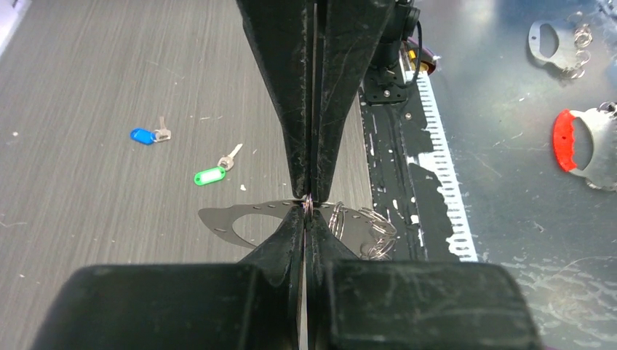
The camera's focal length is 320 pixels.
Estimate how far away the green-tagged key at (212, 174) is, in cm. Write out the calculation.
Actual size: about 4.9 cm
Opposite edges: (194, 181), (224, 171)
Size in pixels = sqrt((224 - 194)^2 + (181 - 171)^2) = 32 px
Depth = focal length * actual size / size in pixels = 320 * 4.9 / 32 = 49.0 cm
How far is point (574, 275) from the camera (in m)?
0.396
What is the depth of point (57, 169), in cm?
50.3
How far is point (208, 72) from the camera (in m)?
0.587
